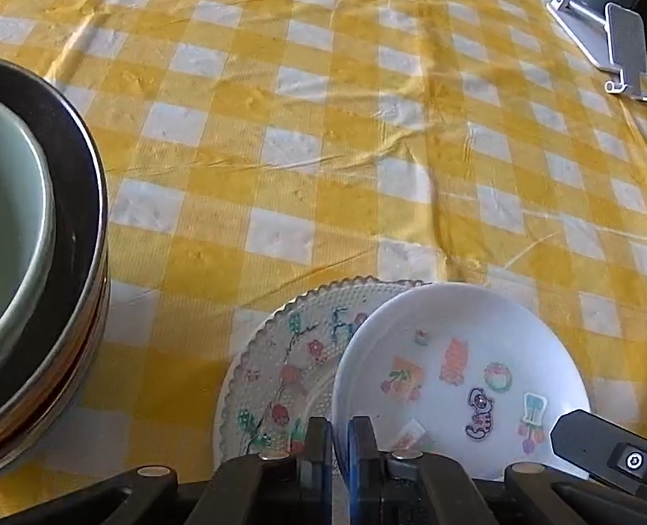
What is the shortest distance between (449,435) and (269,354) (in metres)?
0.074

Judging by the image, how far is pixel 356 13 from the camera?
390 mm

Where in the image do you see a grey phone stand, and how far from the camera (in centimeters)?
(611, 40), 45.4 centimeters

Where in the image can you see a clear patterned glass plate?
(280, 353)

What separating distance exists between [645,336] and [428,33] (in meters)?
0.273

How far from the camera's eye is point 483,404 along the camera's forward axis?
0.180 m

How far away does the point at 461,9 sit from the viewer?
0.451 m

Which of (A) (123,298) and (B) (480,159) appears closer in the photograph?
(A) (123,298)

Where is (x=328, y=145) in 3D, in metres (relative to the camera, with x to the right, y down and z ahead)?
(0.003, -0.065, 0.304)

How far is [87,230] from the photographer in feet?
0.426

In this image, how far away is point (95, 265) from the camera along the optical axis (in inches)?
4.97

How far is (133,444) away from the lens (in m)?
0.191

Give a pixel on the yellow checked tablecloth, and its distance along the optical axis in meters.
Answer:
(343, 100), 0.329 meters

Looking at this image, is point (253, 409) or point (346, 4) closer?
point (253, 409)

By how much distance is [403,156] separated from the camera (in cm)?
31.8

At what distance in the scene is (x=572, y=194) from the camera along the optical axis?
1.166ft

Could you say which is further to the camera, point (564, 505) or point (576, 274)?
point (576, 274)

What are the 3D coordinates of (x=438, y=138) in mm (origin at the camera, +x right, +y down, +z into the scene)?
(71, -78, 337)

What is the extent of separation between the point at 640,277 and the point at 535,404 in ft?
0.692

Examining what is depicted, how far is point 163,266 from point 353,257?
90mm
